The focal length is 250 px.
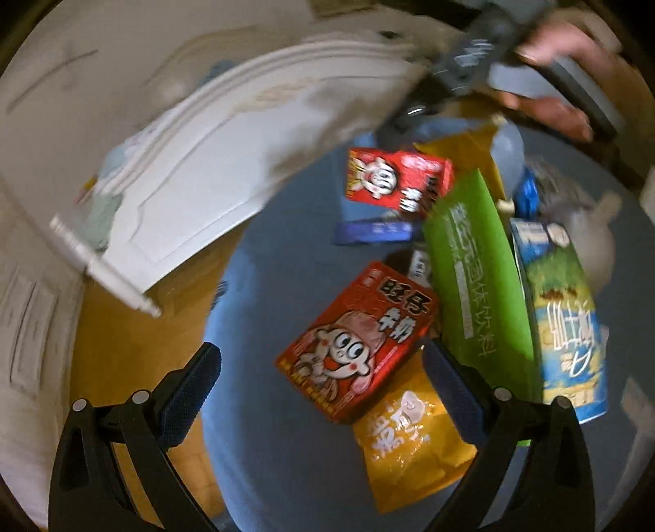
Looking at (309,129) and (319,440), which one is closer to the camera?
(319,440)

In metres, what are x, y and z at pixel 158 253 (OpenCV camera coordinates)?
(-0.684, -0.081, 0.897)

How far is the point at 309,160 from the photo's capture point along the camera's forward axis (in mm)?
966

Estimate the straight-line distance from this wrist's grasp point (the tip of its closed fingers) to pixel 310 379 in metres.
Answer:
0.023

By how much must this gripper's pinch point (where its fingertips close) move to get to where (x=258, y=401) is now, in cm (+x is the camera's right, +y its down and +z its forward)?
(-4.1, 5.0, 1.7)

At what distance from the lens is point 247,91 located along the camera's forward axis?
66.3cm

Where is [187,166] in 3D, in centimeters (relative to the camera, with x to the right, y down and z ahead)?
(-47.4, -37.5, 74.8)

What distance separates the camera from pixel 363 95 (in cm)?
84.0

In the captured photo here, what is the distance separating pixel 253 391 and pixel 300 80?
0.947 metres

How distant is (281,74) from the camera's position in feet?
2.177

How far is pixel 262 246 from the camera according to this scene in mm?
232

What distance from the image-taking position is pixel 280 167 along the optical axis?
93.3 centimetres

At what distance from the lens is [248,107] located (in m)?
0.709

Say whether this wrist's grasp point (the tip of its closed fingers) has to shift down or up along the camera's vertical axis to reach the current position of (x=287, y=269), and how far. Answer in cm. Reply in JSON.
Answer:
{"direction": "up", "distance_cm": 3.8}

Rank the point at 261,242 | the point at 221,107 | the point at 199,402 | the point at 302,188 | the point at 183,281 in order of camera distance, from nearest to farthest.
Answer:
the point at 199,402 → the point at 261,242 → the point at 302,188 → the point at 221,107 → the point at 183,281

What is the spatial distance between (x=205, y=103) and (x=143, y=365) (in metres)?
1.117

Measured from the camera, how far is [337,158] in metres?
0.290

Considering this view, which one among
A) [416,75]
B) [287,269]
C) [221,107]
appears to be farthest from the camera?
[416,75]

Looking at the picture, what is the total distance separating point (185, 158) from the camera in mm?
723

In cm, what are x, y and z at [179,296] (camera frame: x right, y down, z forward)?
(-69.1, 11.7, 108.9)

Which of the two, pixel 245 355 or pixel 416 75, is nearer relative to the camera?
pixel 245 355

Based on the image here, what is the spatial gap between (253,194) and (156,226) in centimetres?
41.7

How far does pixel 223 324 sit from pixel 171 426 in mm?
135

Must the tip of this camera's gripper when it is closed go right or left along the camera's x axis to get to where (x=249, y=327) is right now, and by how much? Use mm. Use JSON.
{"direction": "left", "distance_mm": 54}

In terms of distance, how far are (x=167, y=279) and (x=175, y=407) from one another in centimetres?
138.0

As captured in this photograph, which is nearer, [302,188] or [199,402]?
[199,402]

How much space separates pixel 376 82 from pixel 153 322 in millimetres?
1507
